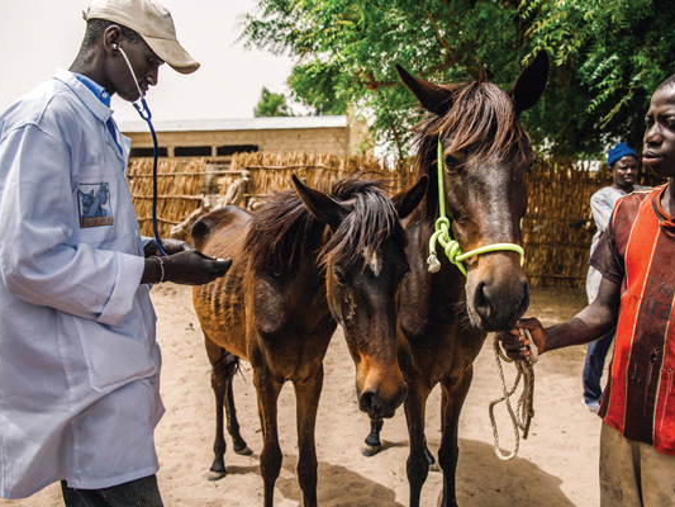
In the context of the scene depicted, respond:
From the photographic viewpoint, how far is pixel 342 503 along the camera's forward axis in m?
2.98

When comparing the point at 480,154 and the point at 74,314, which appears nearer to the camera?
the point at 74,314

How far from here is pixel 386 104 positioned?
8.61 m

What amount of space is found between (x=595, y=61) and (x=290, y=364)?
5750 mm

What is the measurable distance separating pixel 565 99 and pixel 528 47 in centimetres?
104

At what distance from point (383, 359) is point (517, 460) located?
8.02 ft

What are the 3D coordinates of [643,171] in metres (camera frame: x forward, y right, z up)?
(7.81, 5.45, 1.45)

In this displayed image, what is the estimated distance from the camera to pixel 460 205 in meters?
1.86

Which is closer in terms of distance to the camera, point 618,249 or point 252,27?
point 618,249

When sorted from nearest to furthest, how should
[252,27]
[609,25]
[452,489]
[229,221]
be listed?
1. [452,489]
2. [229,221]
3. [609,25]
4. [252,27]

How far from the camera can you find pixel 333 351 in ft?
20.1

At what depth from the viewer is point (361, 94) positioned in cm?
919

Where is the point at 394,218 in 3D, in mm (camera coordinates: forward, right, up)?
(1929, 247, 150)

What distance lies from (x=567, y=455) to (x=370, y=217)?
2.94m

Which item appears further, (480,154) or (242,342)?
(242,342)

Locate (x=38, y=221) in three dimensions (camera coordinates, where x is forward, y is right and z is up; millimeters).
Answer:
(1205, -784, 85)

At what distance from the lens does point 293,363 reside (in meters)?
2.48

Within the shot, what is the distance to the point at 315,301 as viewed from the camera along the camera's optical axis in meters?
2.35

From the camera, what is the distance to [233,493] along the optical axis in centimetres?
315

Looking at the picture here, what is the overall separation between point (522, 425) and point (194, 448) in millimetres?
2826

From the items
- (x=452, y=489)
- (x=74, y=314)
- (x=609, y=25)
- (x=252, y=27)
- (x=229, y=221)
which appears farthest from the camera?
(x=252, y=27)

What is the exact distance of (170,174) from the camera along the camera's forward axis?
10477 mm

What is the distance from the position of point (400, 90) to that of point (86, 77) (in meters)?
7.02
